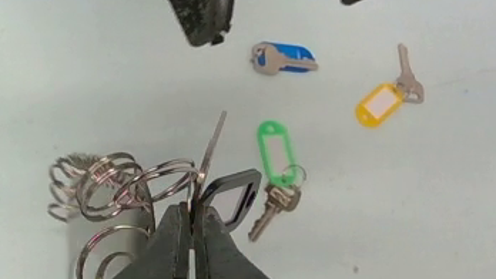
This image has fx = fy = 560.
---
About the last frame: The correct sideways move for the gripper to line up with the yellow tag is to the right.
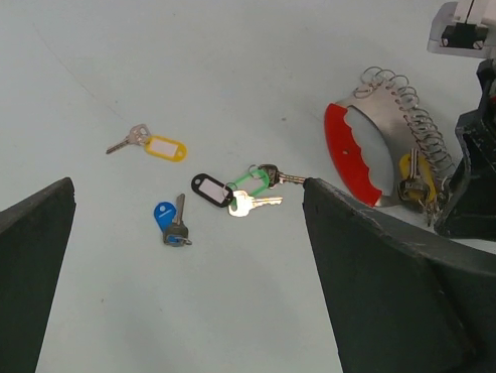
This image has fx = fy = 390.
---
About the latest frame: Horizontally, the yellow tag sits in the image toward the left.
